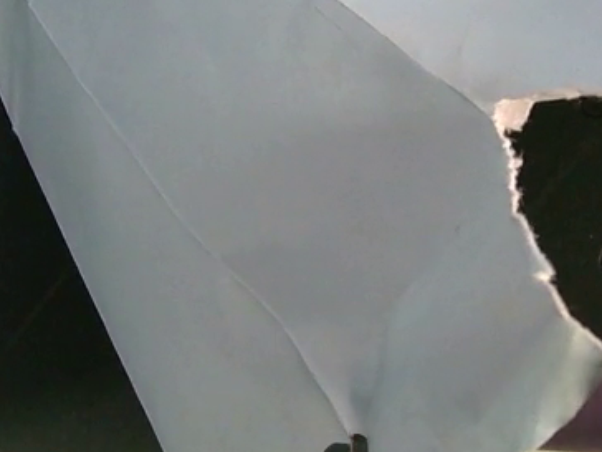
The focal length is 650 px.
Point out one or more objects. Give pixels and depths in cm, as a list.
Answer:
- pale paper (265, 181): 12.0 cm

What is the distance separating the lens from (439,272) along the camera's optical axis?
0.090 m

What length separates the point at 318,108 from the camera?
111mm

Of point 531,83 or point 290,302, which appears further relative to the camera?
point 290,302

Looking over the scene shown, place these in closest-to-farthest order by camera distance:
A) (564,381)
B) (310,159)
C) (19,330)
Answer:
(564,381) < (310,159) < (19,330)

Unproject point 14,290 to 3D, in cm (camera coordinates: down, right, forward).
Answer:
(2.4, -10.5, 24.9)

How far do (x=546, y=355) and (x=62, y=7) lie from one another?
16.6 centimetres

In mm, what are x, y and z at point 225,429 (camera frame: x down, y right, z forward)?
(41, -15, 132)

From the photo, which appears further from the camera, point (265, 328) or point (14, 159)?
point (14, 159)

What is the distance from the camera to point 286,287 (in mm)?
116

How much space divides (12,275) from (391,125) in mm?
195

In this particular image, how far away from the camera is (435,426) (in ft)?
0.267

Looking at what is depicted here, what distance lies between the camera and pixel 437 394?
0.083m

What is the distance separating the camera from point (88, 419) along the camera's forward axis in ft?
0.818

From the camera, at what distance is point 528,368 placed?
0.241ft

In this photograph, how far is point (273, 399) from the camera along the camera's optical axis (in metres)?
0.119

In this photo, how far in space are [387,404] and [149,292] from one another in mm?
81
